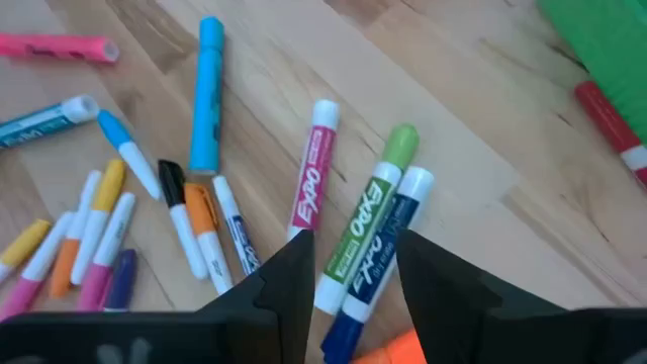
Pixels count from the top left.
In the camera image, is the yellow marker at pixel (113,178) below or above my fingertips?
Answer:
In the camera image, the yellow marker at pixel (113,178) is above the fingertips.
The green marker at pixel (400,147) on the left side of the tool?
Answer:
No.
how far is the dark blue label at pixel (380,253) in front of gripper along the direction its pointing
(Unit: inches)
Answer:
2.4 in forward.
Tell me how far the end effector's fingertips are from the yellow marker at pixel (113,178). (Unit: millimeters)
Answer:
Distance is 203 mm.
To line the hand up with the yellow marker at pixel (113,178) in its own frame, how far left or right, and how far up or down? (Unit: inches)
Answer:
Move the gripper 6.3 in left and 0.9 in down.
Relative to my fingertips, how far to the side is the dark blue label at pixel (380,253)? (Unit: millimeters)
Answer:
21 mm right, approximately.
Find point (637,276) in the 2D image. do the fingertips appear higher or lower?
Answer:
In the 2D image, the fingertips appear higher than point (637,276).
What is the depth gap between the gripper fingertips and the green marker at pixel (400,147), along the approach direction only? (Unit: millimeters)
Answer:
97 mm in the pointing direction.
